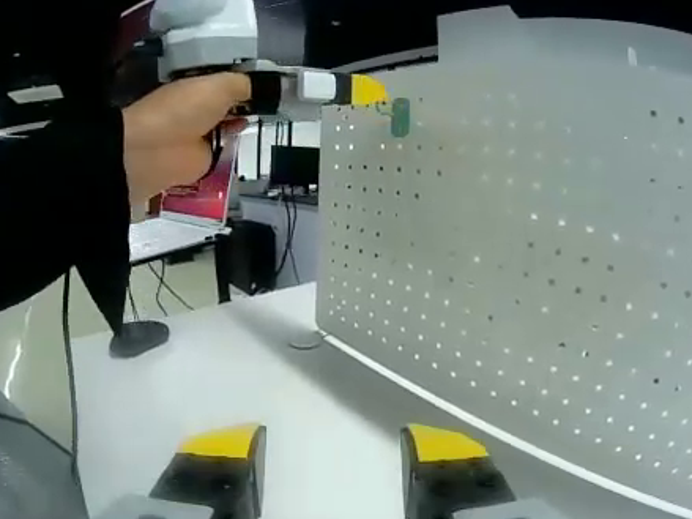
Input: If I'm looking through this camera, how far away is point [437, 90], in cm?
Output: Its depth is about 29.9cm.
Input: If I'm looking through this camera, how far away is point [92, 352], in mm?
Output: Maybe 384mm.
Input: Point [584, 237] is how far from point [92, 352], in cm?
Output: Approximately 62.1cm.
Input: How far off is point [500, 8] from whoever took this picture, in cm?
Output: The camera is 210.0cm from point [500, 8].
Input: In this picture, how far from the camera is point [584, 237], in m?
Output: Roughly 0.221m.
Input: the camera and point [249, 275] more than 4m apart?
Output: no
